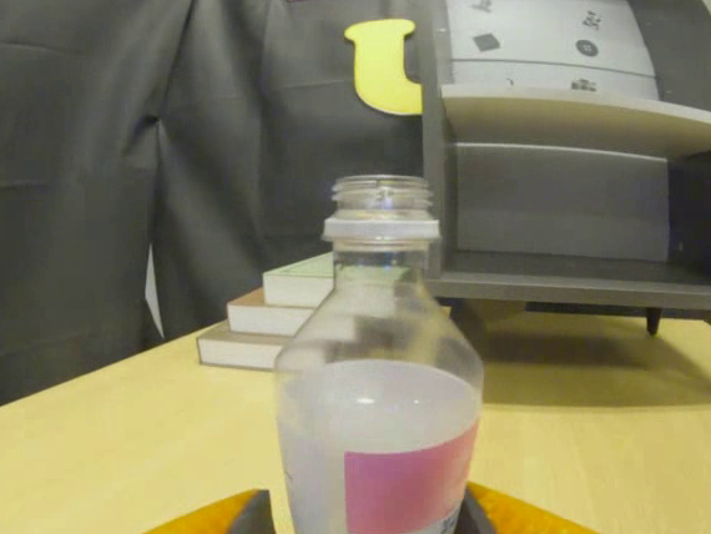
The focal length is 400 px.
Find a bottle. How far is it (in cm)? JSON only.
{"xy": [378, 366], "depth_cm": 9.5}
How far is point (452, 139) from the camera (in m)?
0.439
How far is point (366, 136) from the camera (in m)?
0.822
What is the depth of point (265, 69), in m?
0.836
